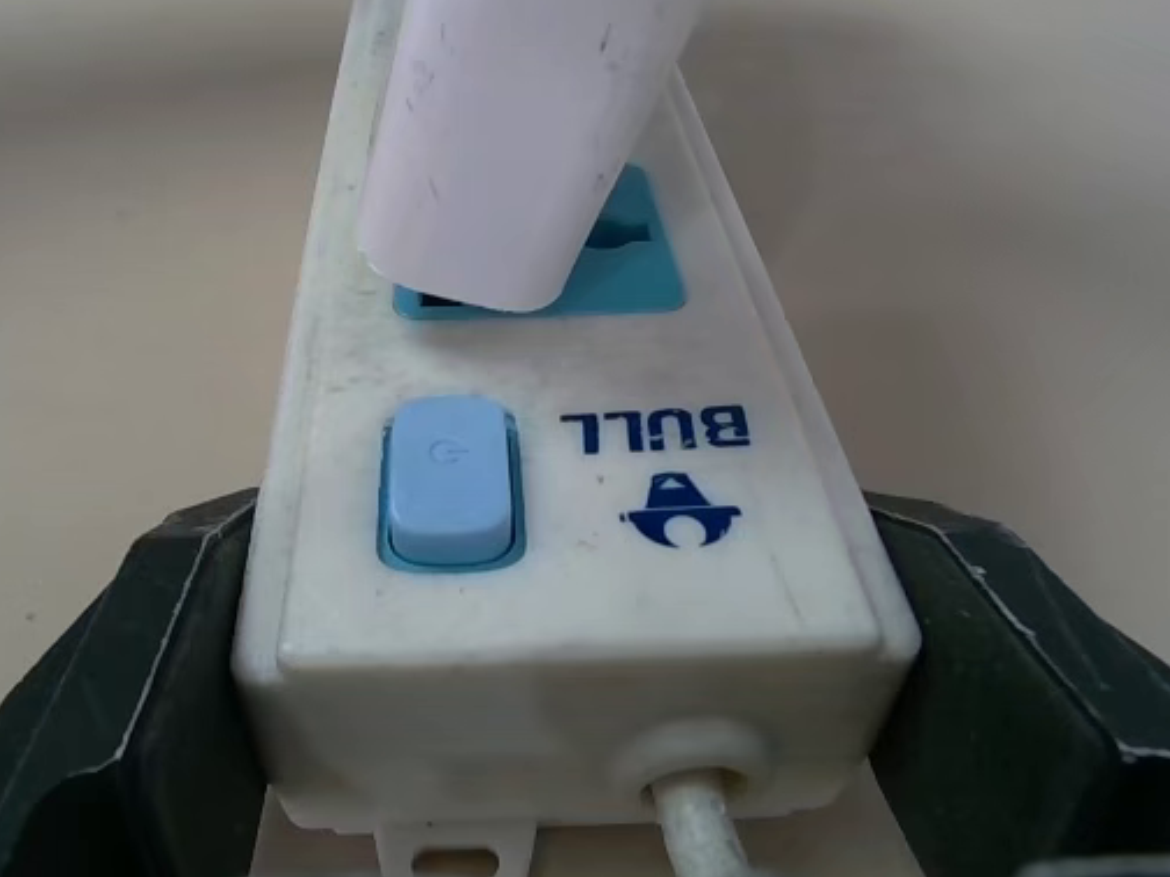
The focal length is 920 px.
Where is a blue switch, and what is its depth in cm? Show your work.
Position in the image: (449, 455)
Endpoints: (384, 482), (511, 482)
Span in pixels = 511 - 384 = 127 px
Real span ≈ 1.1 cm
Distance = focal length * real span / span in pixels = 920 * 1.1 / 127 = 8.0 cm
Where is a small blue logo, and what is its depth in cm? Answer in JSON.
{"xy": [676, 499], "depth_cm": 8.0}
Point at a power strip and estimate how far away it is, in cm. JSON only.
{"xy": [697, 611], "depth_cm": 7.2}
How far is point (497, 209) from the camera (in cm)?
8.5
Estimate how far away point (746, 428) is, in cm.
8.6
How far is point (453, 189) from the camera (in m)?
0.084
